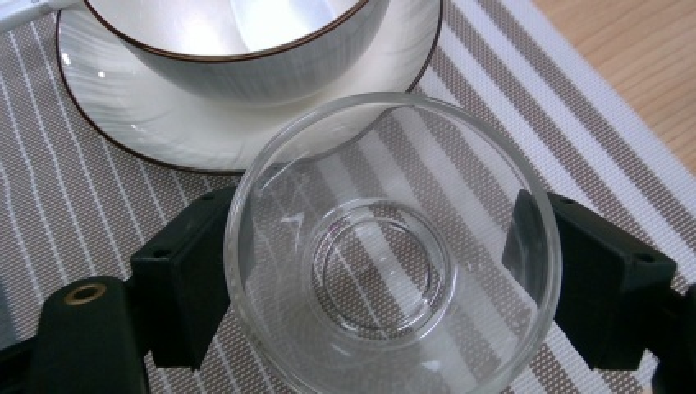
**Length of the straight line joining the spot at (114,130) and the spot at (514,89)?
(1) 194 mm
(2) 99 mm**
1

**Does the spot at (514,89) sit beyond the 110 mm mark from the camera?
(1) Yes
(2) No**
1

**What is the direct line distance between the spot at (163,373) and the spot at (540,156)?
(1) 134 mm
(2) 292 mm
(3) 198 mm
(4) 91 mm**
3

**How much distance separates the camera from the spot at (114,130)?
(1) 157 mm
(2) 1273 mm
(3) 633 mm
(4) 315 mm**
1

